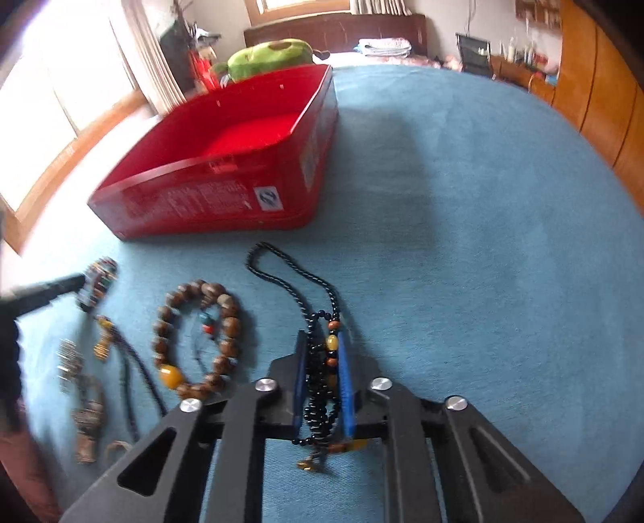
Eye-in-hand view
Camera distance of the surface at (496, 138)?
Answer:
8.1in
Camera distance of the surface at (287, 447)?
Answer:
4.0in
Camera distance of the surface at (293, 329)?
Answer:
5.3in
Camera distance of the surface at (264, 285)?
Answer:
6.0in
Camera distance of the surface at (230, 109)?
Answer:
11.2in
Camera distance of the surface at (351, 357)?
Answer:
3.7in
